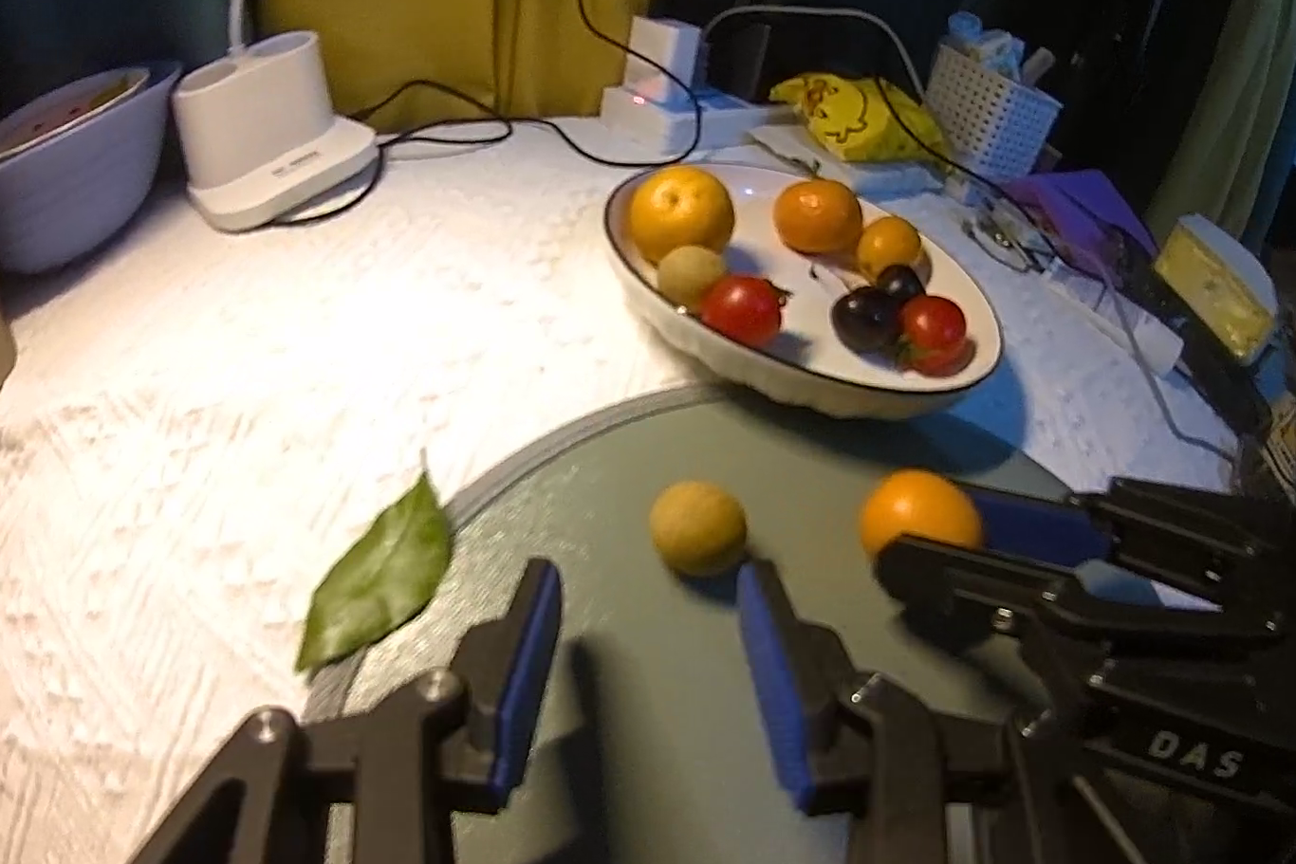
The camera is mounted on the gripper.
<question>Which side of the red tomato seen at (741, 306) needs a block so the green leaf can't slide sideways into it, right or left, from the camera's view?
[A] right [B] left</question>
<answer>B</answer>
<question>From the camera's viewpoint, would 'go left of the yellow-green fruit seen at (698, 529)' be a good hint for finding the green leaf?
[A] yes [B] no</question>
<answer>A</answer>
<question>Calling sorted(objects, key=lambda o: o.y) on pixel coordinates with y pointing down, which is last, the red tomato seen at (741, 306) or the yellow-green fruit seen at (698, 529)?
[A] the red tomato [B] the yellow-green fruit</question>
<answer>B</answer>
